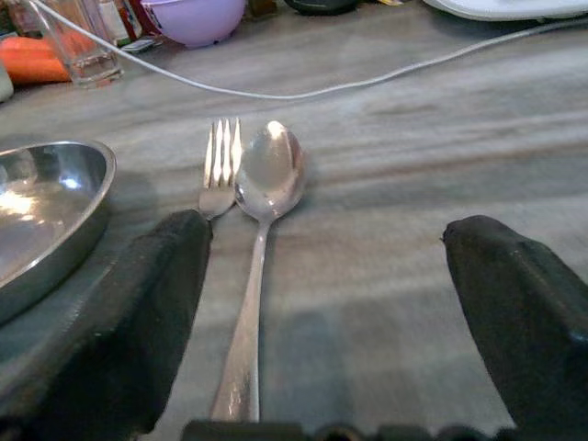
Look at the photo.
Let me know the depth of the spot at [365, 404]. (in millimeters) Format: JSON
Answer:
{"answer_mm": 116}
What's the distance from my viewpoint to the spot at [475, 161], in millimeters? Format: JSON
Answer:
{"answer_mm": 201}
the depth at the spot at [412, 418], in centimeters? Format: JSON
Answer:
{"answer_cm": 11.1}
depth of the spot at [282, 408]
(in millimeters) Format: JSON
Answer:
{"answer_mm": 120}
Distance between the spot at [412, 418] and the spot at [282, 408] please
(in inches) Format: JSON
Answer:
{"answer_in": 1.6}
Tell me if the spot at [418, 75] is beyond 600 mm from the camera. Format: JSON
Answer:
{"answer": false}
